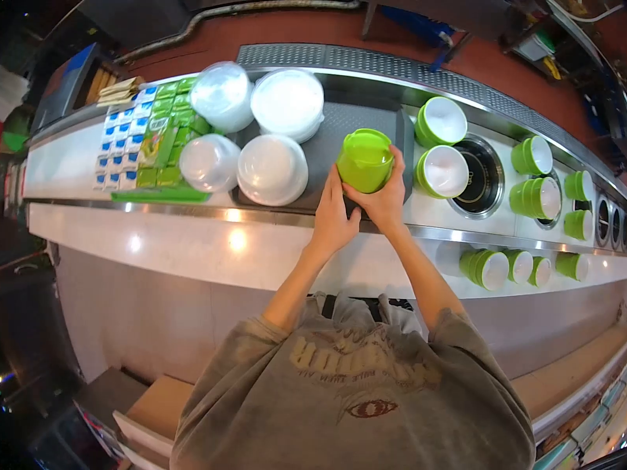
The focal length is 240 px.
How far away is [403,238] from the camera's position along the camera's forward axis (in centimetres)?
41.7

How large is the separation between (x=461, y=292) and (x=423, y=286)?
18.76 inches

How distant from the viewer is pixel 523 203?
470 millimetres

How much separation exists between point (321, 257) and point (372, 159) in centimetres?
19.0

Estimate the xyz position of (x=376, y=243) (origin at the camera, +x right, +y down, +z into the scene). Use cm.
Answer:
(18.4, 2.4, 68.7)

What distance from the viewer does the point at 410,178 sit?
0.500 metres

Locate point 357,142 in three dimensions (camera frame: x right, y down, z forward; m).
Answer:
(0.075, -0.162, 0.396)

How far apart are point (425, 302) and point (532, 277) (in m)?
0.605

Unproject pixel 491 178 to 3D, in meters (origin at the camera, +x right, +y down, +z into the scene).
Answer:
(0.527, -0.168, 0.561)

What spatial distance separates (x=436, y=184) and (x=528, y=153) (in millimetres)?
336

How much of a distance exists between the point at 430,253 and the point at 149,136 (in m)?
0.800

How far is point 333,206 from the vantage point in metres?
0.417

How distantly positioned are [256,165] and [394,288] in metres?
0.531

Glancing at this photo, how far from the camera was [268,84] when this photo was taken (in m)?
0.398

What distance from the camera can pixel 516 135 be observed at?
501mm

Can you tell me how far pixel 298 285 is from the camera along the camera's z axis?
1.295 ft

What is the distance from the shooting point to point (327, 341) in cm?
40.7

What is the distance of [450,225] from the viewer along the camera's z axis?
55.4 centimetres
